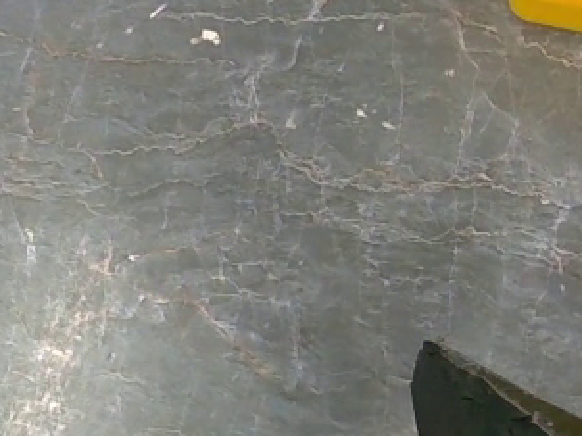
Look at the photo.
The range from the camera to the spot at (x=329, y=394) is 10.6 inches.
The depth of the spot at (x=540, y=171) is 10.9 inches.
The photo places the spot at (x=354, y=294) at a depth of 10.8 inches.
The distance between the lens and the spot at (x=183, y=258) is 11.0 inches.
